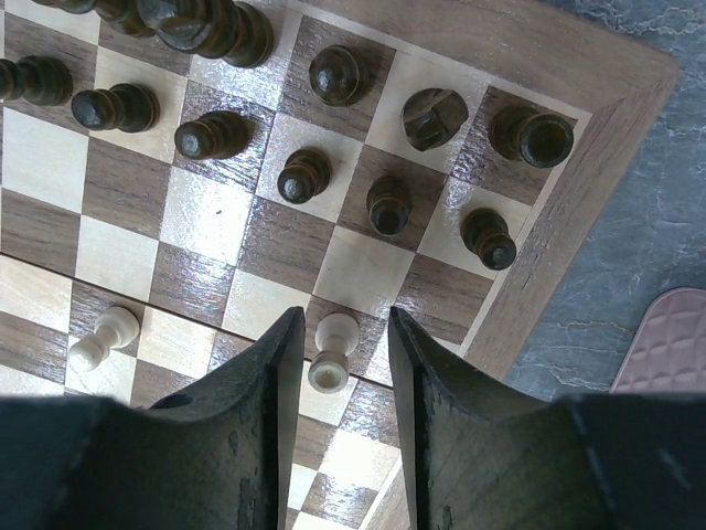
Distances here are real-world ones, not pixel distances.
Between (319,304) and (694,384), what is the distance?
5.45 inches

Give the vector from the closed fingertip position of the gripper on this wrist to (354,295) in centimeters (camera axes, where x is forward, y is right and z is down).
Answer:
(1.5, 0.4, -0.7)

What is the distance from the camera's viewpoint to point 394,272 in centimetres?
15.9

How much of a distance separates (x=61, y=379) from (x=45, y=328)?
0.087 feet

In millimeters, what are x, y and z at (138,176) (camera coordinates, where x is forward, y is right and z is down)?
(154, -76, -32)

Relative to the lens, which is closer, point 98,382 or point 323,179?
point 323,179

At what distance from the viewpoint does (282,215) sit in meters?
0.15

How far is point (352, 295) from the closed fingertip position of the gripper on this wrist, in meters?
0.02

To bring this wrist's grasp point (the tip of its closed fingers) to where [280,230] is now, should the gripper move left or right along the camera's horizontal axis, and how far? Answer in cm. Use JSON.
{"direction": "left", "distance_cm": 2.3}

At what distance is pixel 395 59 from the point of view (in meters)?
0.13

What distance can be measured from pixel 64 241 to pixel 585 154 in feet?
0.63

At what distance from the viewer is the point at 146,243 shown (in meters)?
0.16

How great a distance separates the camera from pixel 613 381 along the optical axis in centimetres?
19.8

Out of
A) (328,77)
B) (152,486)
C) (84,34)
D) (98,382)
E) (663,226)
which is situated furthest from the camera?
(98,382)

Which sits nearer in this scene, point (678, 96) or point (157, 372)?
point (678, 96)

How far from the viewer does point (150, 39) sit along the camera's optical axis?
0.450ft

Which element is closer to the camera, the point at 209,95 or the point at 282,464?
the point at 282,464

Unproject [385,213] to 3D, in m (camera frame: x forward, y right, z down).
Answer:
(0.125, 0.010, -0.015)

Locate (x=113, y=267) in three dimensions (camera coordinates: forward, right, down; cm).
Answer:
(16.8, -9.3, 0.1)

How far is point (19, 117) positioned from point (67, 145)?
0.060 ft

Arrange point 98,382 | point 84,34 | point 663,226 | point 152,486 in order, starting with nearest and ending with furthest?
point 152,486
point 84,34
point 663,226
point 98,382

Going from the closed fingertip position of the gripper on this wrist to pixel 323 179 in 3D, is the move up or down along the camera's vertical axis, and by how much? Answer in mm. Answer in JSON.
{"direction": "up", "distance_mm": 46}

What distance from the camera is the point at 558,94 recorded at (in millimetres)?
133

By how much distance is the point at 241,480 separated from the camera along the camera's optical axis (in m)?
0.07

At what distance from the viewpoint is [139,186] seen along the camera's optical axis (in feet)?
0.51

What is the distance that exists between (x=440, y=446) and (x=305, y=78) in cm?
11.5

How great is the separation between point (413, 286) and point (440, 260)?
0.01m
